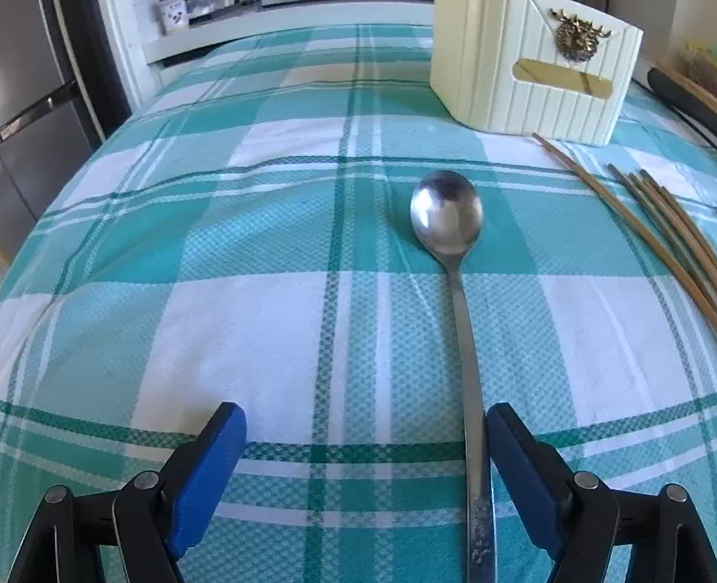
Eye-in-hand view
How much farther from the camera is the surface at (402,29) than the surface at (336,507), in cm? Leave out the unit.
40
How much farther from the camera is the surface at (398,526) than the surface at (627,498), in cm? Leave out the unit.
3
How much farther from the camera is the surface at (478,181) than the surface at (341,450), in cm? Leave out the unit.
9
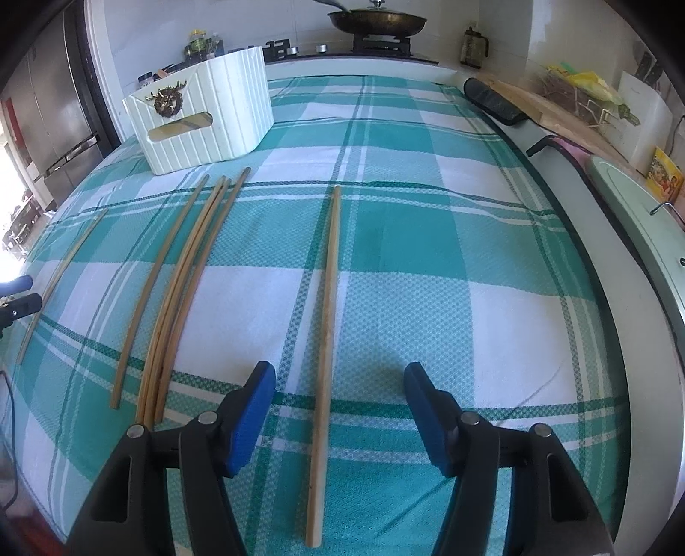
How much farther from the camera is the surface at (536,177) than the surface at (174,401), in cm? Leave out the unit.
9
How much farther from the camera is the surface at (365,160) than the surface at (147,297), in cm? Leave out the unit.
8
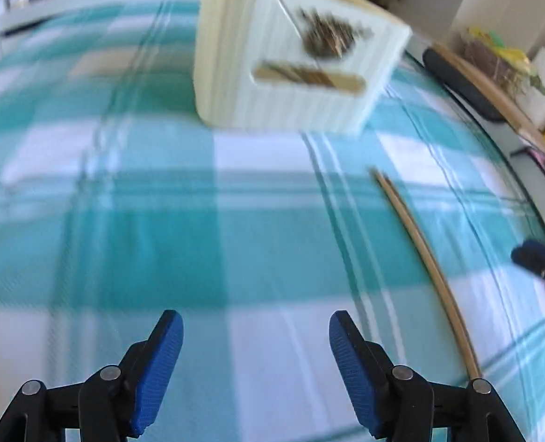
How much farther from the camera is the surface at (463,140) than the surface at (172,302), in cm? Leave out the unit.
22
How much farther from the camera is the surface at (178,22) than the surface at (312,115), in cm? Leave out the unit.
15
